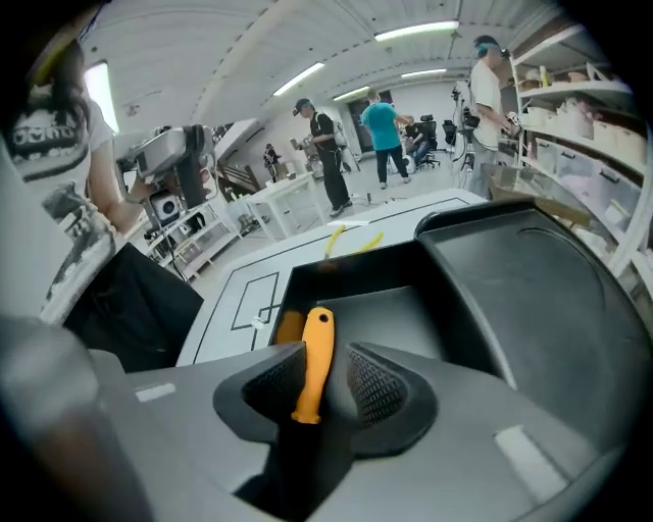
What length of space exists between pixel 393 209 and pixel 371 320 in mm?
235

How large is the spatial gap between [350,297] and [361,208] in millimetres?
2299

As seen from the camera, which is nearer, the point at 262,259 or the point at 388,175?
the point at 262,259

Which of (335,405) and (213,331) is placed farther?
(213,331)

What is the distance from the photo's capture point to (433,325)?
0.113m

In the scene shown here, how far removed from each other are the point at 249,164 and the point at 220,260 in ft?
14.236

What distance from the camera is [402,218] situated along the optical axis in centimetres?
25.4

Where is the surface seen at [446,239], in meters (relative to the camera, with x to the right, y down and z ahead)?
(0.084, -0.017, 0.091)

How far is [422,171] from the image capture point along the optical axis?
2.800m

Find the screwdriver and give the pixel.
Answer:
(312,368)

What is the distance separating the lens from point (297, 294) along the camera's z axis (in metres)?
0.144

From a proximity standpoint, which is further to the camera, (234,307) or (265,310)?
(234,307)

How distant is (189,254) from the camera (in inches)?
99.96

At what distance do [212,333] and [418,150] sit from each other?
14.375ft

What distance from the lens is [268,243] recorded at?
2.386 m

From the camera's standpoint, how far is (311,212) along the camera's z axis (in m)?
2.756

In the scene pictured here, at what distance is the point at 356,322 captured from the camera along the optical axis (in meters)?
0.142

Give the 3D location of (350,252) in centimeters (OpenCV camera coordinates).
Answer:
(3.7, -1.7, 23.1)
